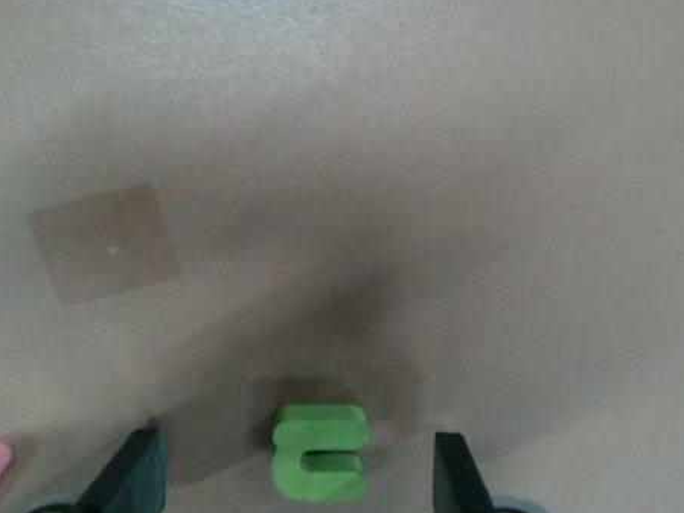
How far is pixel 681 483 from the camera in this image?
170mm

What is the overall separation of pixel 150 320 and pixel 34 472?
0.052m

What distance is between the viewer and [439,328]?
5.98 inches

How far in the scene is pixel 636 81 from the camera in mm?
141

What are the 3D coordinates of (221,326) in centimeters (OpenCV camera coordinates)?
(-3.0, 1.7, 14.7)

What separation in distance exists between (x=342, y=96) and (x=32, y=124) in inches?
2.77

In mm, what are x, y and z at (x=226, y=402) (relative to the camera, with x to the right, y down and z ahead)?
(-30, 37, 152)

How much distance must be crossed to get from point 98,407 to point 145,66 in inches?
3.34

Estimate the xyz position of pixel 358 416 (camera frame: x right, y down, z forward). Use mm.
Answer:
(4, 40, 150)

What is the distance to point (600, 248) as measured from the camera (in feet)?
0.493

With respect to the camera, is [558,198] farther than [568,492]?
No

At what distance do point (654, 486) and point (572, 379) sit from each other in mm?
44

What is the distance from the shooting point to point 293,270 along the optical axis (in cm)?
14.5

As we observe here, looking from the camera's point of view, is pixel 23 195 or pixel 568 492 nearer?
pixel 23 195

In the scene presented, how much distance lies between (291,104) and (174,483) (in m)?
0.103

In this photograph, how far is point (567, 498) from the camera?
16.8 cm

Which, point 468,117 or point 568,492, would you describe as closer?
point 468,117

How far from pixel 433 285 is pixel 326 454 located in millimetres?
52

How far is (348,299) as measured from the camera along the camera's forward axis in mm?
148

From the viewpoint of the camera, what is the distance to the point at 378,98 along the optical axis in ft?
0.448

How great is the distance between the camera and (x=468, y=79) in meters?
0.137
